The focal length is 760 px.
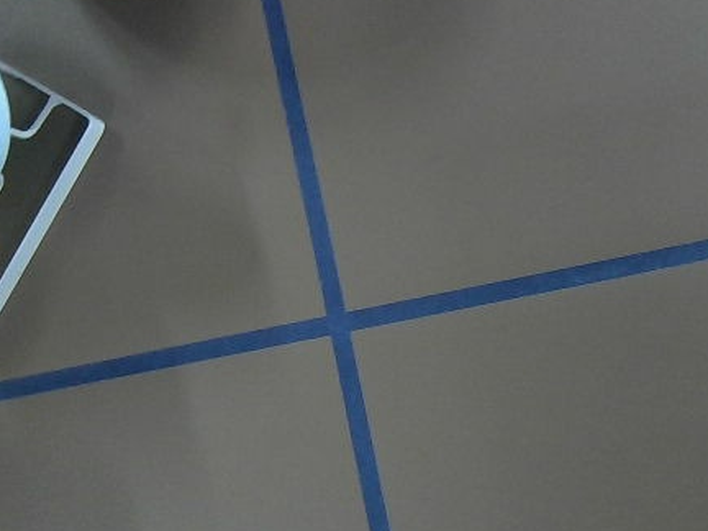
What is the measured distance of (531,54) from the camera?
1.237ft

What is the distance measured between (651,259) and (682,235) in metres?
0.019

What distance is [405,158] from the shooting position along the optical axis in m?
0.382

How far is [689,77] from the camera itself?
0.368m

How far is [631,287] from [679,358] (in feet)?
0.133

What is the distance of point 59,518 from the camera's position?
394mm

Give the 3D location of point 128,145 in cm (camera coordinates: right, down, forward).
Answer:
(-11.6, -6.2, 39.9)

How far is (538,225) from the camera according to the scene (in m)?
0.373

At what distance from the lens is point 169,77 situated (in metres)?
0.398

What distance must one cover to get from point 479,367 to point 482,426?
0.029 meters

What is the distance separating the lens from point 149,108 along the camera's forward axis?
398mm

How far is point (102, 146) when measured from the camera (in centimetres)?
40.0

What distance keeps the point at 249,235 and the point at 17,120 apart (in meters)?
0.136

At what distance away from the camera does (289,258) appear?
387 millimetres

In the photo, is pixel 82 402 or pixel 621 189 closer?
pixel 621 189

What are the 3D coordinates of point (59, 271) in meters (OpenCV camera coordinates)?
(-0.151, 0.003, 0.400)

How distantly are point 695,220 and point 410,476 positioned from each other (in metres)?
0.187

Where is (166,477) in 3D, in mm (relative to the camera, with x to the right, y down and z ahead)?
(-94, 106, 389)

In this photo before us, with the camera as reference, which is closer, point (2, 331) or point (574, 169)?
point (574, 169)

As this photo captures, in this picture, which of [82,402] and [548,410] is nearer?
[548,410]
